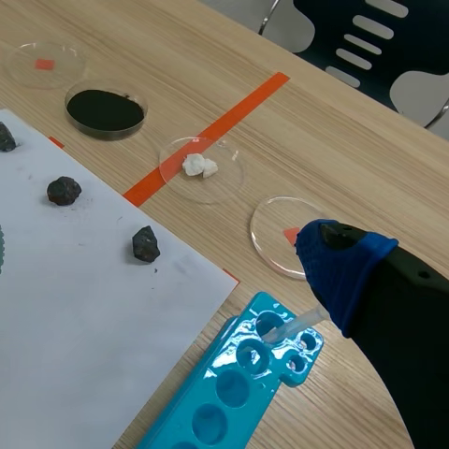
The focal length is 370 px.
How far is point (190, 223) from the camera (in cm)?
34.5
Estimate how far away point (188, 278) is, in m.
0.312
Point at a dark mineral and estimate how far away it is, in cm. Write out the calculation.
Location: (145, 248)
Edges: (140, 229), (149, 262)
Span in pixels = √((149 - 140)² + (262 - 229)²) = 34 px
Actual span ≈ 2.8 cm
Distance from the camera = focal length × actual span / span in pixels = 370 × 2.8 / 34 = 30.5 cm
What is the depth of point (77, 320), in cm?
27.5
